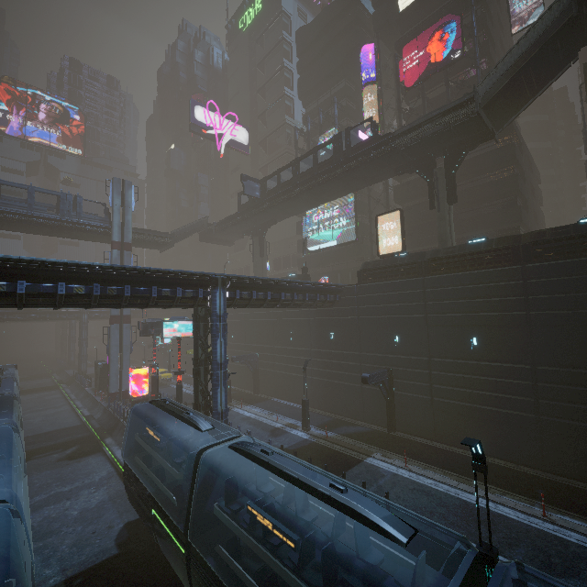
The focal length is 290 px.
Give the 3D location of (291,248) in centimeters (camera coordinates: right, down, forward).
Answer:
(-43, -853, 5516)

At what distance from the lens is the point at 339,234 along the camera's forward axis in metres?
41.0

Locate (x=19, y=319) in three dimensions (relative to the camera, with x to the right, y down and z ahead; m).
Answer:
(-45.77, 4.37, 49.06)

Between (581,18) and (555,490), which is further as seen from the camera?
(581,18)

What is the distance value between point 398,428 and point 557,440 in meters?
9.70

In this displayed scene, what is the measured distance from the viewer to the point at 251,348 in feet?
123

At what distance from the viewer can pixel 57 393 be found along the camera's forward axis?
44.2 meters

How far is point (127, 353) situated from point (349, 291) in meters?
27.9

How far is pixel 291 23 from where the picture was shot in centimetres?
6109

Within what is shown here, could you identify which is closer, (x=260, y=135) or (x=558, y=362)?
(x=558, y=362)

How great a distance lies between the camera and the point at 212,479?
10.3 metres

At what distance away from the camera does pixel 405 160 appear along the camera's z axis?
26.9 metres

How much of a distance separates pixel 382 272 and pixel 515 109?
1545 centimetres

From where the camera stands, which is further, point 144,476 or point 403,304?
point 403,304

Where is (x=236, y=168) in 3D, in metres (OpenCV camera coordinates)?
(-13.84, -30.23, 70.88)

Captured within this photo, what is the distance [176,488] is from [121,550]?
15.7 ft

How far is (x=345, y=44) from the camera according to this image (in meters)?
41.7

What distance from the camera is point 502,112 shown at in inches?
855

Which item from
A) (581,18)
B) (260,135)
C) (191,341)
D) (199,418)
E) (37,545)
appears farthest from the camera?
(260,135)

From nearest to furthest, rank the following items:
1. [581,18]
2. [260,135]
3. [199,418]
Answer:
1. [199,418]
2. [581,18]
3. [260,135]

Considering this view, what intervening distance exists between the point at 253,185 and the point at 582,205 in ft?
273

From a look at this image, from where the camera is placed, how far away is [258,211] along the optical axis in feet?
128

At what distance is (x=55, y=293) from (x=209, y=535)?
1197cm
